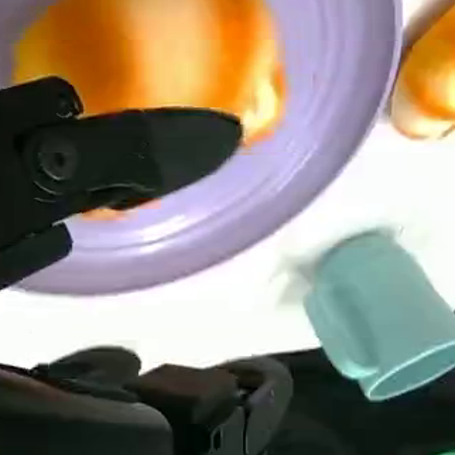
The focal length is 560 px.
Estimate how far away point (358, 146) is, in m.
0.257
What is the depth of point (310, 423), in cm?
81.2
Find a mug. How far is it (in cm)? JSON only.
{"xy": [392, 337], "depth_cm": 34.7}
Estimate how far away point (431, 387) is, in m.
0.853
